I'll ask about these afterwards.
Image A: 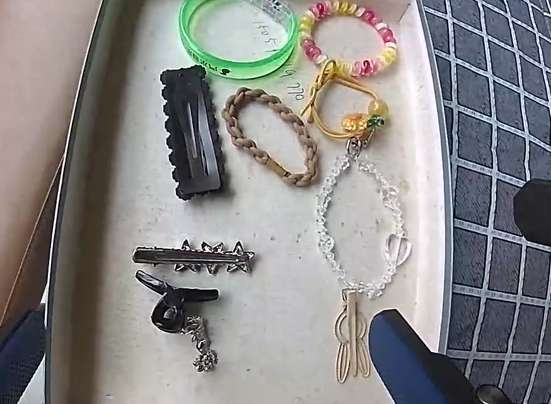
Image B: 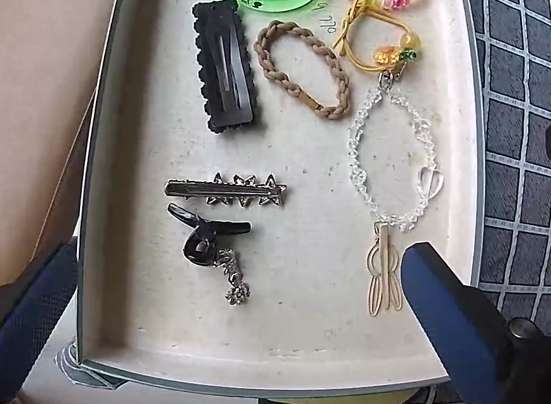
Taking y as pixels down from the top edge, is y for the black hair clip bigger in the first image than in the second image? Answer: yes
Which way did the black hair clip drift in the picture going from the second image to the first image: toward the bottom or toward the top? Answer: toward the bottom
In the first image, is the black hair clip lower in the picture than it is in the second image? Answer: yes
